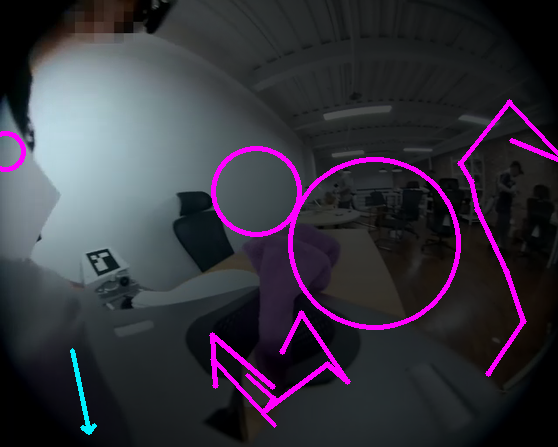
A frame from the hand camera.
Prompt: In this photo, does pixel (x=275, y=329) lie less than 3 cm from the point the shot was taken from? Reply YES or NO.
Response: NO

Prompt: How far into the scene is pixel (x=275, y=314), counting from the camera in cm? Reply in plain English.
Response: 7.7 cm or so.

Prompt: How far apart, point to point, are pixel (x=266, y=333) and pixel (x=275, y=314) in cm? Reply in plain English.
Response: Just about 1.8 cm.

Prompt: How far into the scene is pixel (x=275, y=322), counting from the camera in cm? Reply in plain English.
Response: About 7.6 cm.

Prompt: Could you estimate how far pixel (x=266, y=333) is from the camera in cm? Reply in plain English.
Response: It's 7.6 cm away.

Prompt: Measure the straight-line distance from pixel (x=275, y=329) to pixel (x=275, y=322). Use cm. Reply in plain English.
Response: The distance is about 0.6 cm.

